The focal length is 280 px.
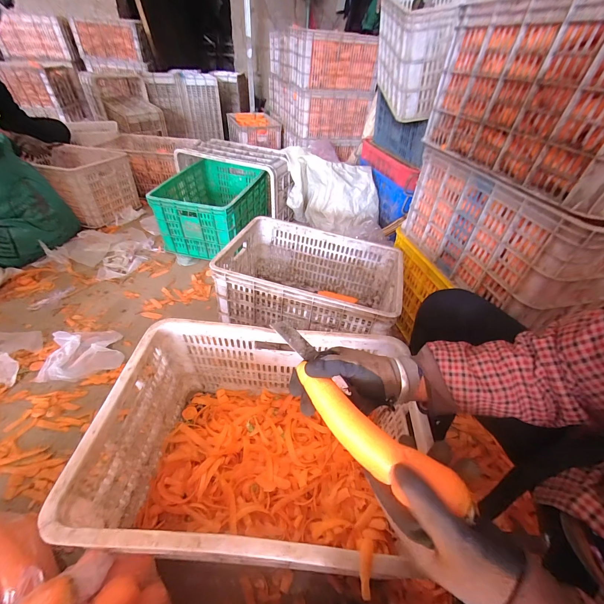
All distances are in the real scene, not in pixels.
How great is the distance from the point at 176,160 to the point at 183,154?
46mm

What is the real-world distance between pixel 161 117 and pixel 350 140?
1.387 m

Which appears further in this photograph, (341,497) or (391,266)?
(391,266)

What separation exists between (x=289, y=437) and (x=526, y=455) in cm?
44.4

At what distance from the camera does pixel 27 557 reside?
431 millimetres

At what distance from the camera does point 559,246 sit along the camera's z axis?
486 millimetres

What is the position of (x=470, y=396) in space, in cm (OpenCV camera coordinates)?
(20.1, 11.3, 33.8)

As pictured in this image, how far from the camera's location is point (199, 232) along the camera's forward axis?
1.169 m

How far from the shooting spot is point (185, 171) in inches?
52.59

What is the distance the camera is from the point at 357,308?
2.235ft

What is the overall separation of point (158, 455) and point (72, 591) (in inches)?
10.76

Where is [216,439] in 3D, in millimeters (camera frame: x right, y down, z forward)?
(-196, 314, 648)

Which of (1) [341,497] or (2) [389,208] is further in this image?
(2) [389,208]

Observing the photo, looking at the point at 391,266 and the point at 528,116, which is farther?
the point at 391,266

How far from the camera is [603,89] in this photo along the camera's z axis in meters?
0.408

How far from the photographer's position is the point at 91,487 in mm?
420

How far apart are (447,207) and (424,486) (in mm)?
704

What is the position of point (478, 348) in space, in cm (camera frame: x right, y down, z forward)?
(23.2, 6.1, 37.3)

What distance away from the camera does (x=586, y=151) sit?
1.431 ft

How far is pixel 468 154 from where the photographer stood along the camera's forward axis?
0.645m

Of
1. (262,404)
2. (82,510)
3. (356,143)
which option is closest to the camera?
(82,510)

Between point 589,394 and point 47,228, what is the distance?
1.595m

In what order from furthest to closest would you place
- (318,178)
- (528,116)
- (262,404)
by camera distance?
(318,178)
(262,404)
(528,116)
